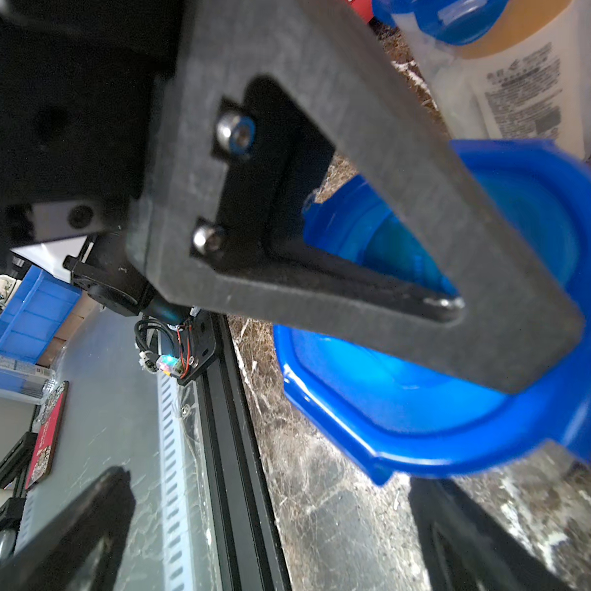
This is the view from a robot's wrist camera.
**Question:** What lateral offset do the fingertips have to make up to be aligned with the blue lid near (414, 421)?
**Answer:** right 3.3 centimeters

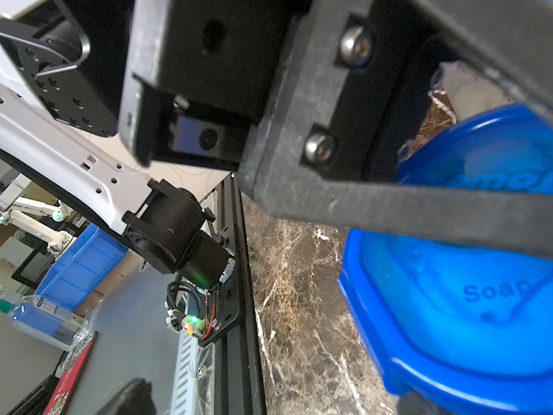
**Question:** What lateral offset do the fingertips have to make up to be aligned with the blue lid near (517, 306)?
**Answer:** right 5.0 centimeters

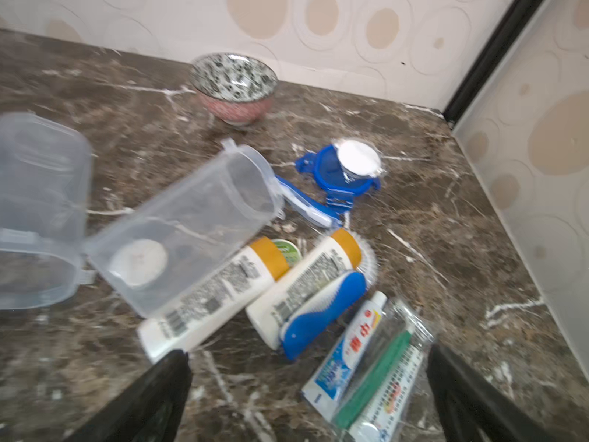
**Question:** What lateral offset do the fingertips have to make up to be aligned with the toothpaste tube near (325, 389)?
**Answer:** right 1.3 centimeters

